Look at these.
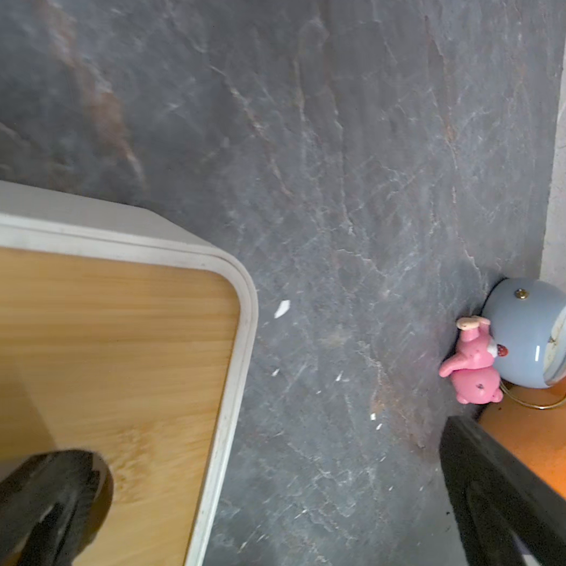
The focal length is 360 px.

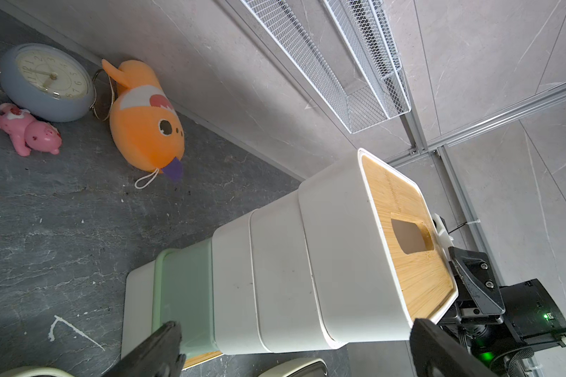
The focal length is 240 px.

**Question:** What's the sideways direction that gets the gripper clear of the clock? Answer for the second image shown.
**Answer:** Right

